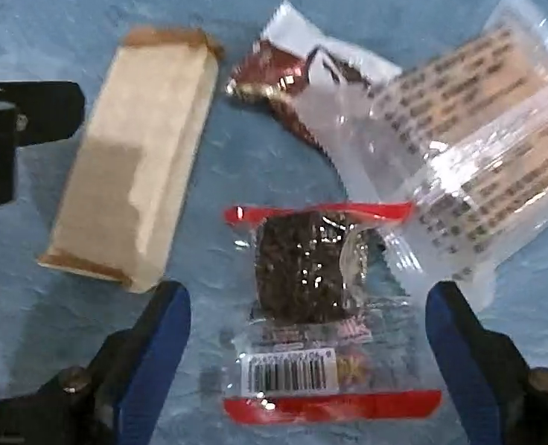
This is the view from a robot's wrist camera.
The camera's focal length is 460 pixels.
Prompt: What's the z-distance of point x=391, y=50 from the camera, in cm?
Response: The camera is 19.4 cm from point x=391, y=50.

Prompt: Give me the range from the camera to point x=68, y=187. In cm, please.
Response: Approximately 19.6 cm.

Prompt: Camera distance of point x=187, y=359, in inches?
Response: Its depth is about 7.0 in.

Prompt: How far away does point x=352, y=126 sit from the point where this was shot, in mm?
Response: 167 mm or so.

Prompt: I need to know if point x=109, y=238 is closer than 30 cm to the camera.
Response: yes

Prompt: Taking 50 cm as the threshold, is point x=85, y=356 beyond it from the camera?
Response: no

